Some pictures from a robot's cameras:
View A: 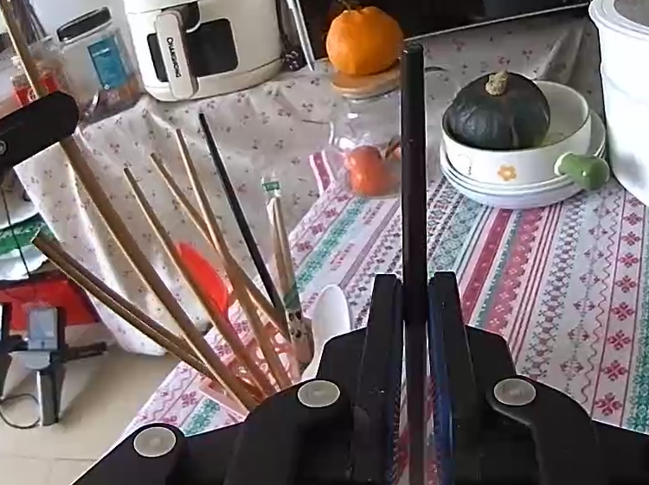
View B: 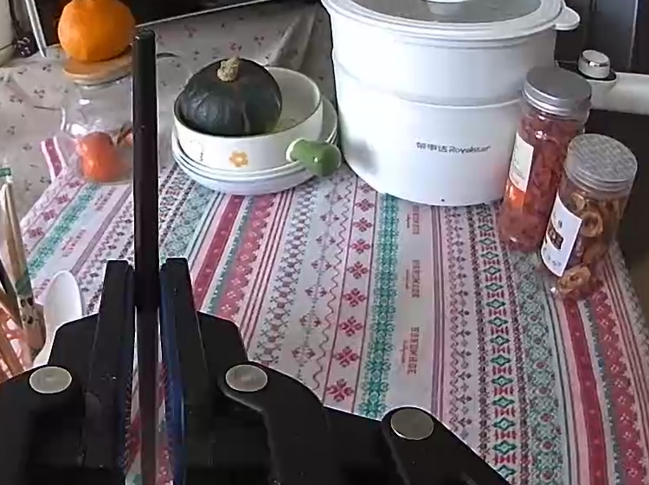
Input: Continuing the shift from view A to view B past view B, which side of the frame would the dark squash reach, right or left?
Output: left
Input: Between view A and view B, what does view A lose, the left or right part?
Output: right
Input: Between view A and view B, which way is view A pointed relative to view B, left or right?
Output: left
